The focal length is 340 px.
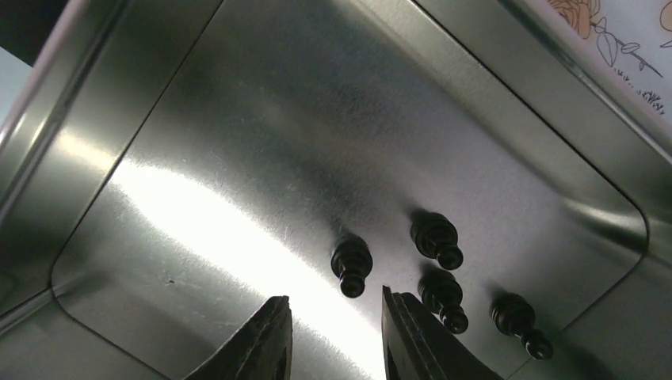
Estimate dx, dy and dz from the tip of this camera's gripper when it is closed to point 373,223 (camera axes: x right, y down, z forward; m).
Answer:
(0.012, -0.022, 0.035)

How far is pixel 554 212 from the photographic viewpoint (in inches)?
5.03

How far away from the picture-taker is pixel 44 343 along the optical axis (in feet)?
0.418

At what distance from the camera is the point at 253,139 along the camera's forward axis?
0.123 metres

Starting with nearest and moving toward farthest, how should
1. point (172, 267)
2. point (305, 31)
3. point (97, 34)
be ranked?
point (97, 34)
point (305, 31)
point (172, 267)

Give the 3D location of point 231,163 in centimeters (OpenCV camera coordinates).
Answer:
(-3.9, -1.1, 12.5)

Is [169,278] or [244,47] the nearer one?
[244,47]

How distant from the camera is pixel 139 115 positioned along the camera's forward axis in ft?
0.397

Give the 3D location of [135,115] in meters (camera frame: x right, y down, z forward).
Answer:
(-0.073, -0.028, 0.121)

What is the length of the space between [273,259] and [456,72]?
0.096m

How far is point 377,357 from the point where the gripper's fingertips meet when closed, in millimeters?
63

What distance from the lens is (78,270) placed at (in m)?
0.137

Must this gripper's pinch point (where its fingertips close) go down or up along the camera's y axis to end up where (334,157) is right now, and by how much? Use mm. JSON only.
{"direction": "up", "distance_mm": 47}

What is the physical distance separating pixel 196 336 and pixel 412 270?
95 mm

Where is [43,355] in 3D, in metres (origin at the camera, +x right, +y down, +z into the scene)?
(-0.109, 0.060, 0.125)

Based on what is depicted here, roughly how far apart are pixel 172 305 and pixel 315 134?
9.2 cm

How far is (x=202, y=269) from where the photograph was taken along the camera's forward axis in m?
0.135

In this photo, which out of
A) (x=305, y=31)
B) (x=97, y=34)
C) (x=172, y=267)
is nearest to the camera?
(x=97, y=34)

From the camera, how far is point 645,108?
12.2cm

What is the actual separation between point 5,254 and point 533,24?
0.675 ft

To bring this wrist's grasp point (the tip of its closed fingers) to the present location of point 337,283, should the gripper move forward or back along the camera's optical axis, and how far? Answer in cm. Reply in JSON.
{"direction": "forward", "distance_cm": 4.1}

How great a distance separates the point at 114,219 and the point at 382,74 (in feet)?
0.377

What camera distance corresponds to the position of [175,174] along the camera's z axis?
4.97 inches

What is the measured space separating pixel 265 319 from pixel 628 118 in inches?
5.60

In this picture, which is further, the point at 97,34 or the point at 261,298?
the point at 261,298

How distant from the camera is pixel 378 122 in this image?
0.121 metres

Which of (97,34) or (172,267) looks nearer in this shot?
(97,34)
